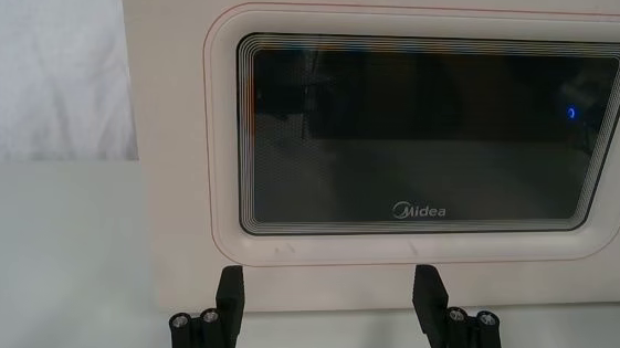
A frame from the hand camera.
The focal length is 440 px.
Could you tell me how long the microwave door seen at (411, 141) is in the real world?
8.9 in
